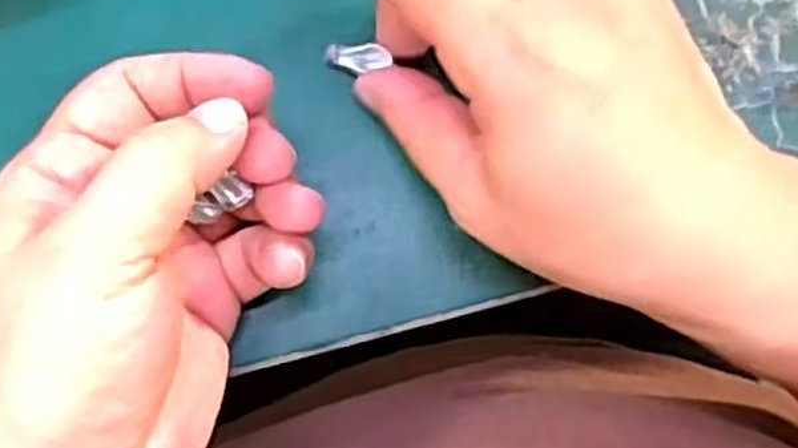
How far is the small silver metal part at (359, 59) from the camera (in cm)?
27.2
